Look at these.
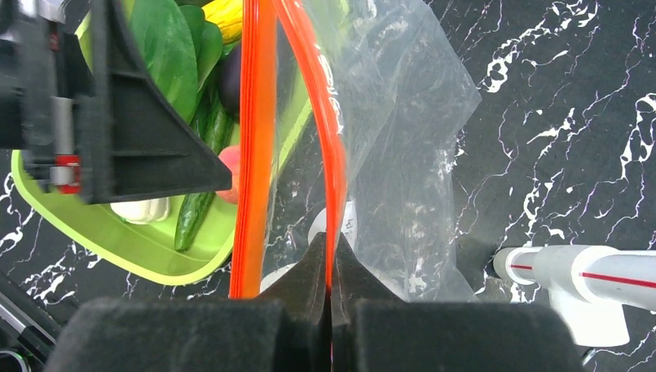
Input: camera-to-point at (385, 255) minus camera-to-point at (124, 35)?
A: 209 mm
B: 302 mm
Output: A
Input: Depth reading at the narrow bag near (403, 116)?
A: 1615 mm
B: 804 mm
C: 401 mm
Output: C
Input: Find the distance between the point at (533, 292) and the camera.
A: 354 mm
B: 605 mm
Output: A
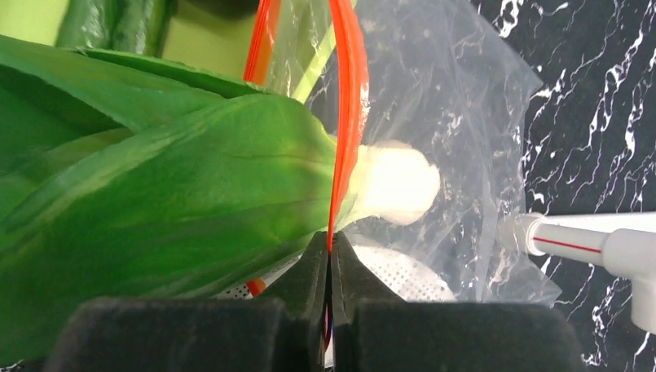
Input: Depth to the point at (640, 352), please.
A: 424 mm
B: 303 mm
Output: A
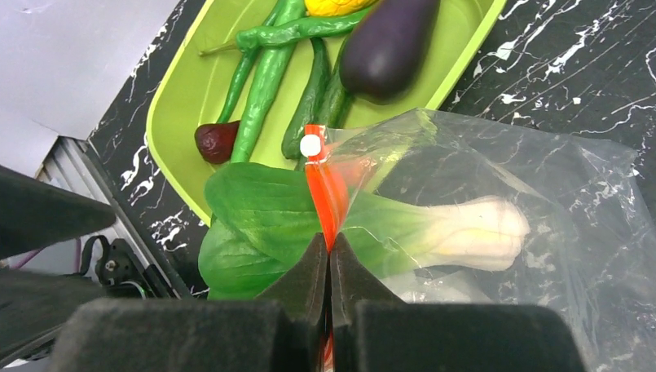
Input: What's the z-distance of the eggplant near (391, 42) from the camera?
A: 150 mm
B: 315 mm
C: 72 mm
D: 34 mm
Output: B
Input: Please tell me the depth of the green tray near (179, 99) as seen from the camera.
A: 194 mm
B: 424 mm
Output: B
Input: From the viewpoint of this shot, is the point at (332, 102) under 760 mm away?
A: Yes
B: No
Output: A
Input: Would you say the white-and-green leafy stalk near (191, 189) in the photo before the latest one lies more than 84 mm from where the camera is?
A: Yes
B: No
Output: A
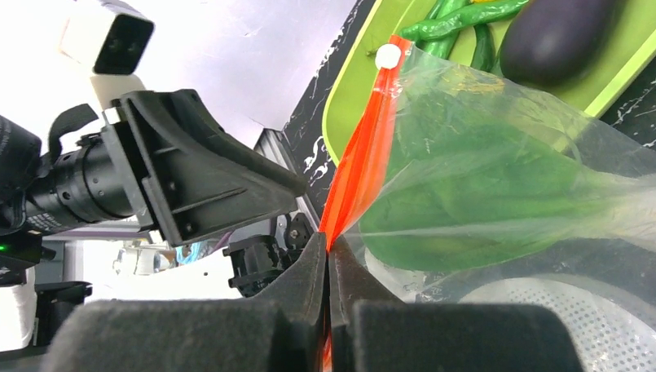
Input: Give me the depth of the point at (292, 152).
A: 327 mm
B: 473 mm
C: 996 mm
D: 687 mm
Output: D
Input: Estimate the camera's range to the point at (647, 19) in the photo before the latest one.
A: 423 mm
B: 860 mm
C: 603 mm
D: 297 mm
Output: D
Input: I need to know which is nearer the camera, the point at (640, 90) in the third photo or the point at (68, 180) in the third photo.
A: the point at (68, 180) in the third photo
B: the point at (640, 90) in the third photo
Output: B
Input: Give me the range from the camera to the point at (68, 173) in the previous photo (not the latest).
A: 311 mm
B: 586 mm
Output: B
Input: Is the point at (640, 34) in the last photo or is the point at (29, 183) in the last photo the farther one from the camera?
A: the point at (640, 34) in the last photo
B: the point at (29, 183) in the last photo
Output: A
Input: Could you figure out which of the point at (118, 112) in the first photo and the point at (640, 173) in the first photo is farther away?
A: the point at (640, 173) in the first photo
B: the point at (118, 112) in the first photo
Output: A
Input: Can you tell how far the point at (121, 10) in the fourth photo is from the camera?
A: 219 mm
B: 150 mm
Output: A
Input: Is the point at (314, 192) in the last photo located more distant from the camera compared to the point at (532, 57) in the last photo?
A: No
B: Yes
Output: B
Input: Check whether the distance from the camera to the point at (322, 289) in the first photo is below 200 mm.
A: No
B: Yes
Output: B
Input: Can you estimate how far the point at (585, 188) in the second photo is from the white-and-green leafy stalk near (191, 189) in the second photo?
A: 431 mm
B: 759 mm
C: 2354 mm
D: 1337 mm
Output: A
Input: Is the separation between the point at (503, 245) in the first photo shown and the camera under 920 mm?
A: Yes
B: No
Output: A
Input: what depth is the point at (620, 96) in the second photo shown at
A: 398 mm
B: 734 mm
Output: A
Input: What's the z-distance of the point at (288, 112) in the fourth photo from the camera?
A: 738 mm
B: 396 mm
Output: A
